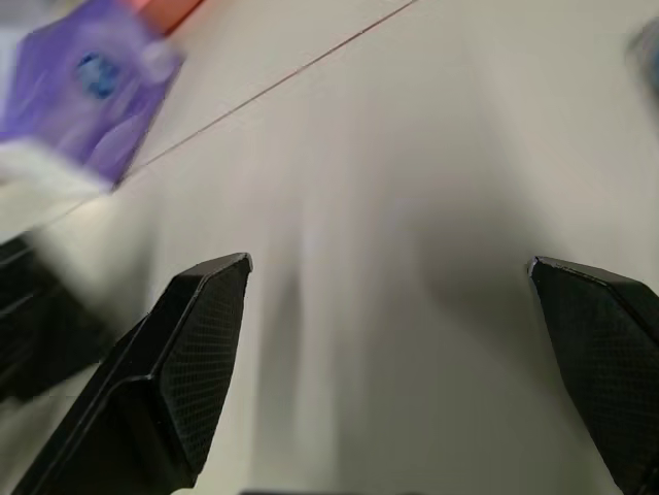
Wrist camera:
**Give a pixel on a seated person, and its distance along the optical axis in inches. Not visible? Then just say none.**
none

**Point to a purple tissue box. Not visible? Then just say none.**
(89, 89)

